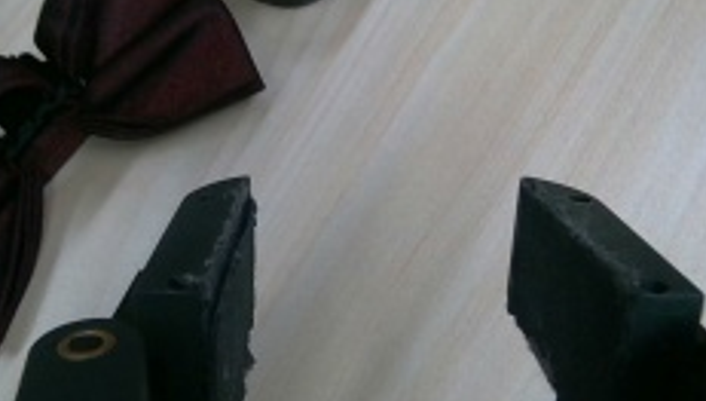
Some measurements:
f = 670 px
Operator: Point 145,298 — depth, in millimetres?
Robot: Point 145,298 sits about 72 mm away.
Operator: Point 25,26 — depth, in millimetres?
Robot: Point 25,26 sits about 198 mm away.
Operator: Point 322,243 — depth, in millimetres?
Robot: Point 322,243 sits about 183 mm away.
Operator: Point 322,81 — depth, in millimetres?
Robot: Point 322,81 sits about 194 mm away.
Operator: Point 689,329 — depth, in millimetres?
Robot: Point 689,329 sits about 72 mm away.
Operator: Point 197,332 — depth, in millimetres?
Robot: Point 197,332 sits about 73 mm away.
